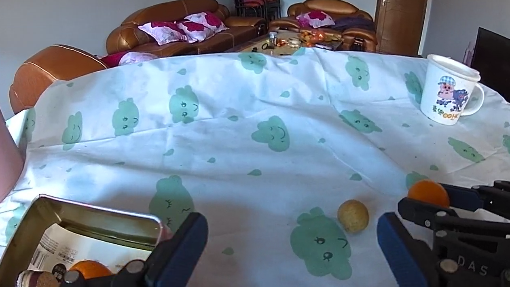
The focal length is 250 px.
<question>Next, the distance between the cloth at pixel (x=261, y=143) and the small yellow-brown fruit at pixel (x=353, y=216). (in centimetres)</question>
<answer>The distance separating the cloth at pixel (x=261, y=143) and the small yellow-brown fruit at pixel (x=353, y=216) is roughly 14.1 centimeters.</answer>
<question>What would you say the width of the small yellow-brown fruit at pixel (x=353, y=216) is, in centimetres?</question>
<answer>Edge to edge, the small yellow-brown fruit at pixel (x=353, y=216) spans 2.3 centimeters.</answer>
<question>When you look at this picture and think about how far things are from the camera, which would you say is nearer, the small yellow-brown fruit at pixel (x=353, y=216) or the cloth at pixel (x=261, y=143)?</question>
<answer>Between the small yellow-brown fruit at pixel (x=353, y=216) and the cloth at pixel (x=261, y=143), the one closer to the camera is the small yellow-brown fruit.</answer>
